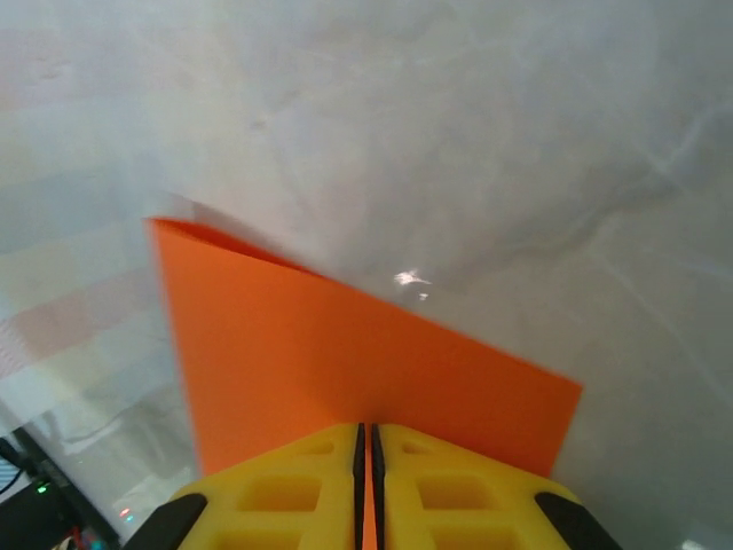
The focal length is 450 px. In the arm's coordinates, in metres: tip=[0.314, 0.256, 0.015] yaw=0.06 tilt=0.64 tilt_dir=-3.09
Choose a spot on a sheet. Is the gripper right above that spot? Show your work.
Sheet: pixel (343, 345)
Spot straight below the gripper: (376, 437)
Gap right in the image ≈ -0.007 m
Gap up in the image ≈ 0.022 m
Image right, in the arm's axes = (cos(yaw), sin(yaw)) = (cos(0.06), sin(0.06)) = (0.998, 0.060)
Image up, in the arm's axes = (-sin(yaw), cos(yaw)) = (-0.060, 0.998)
Move = gap right · image right + gap up · image up = -0.007 · (0.998, 0.060) + 0.022 · (-0.060, 0.998) = (-0.008, 0.022) m
New position = tip + move = (0.314, 0.256) + (-0.008, 0.022) = (0.306, 0.278) m
Distance to move = √((-0.008)² + 0.022²) = 0.023 m
Lined up (within 0.02 m)? 0.023 ≥ 0.02, so no
